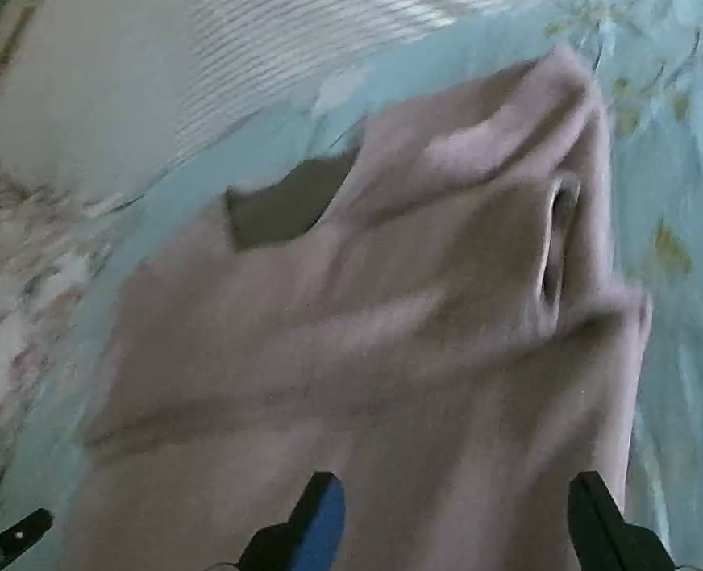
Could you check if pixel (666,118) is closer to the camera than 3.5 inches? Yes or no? no
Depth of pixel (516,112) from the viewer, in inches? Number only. 10.2
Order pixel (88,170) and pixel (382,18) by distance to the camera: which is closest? pixel (382,18)
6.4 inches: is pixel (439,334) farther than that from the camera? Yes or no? yes
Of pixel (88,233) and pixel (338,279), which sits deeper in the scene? pixel (88,233)
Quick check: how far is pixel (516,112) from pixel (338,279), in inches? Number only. 5.6
